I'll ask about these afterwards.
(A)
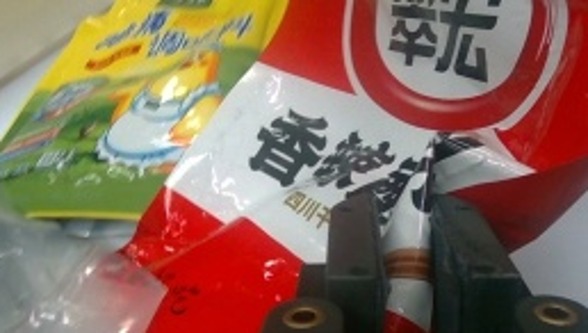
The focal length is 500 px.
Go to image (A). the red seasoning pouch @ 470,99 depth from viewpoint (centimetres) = 14.0
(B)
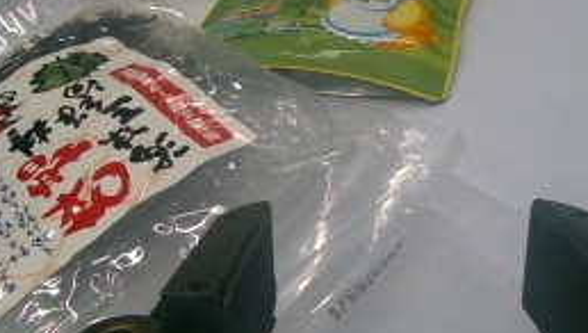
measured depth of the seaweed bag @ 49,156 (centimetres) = 19.6
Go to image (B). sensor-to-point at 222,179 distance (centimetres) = 17.8
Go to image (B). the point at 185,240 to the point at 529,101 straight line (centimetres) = 15.8
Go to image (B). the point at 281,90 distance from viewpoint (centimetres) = 21.0
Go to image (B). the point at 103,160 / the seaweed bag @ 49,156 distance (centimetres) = 2.5
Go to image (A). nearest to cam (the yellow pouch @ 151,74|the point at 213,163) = point at 213,163
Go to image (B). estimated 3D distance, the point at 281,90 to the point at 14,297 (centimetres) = 11.8
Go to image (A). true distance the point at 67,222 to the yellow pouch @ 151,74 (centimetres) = 8.3
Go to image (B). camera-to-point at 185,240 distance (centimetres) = 16.7
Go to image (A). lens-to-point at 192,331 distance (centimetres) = 13.7
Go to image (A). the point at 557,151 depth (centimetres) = 10.9
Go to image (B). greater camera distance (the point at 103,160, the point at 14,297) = point at 103,160
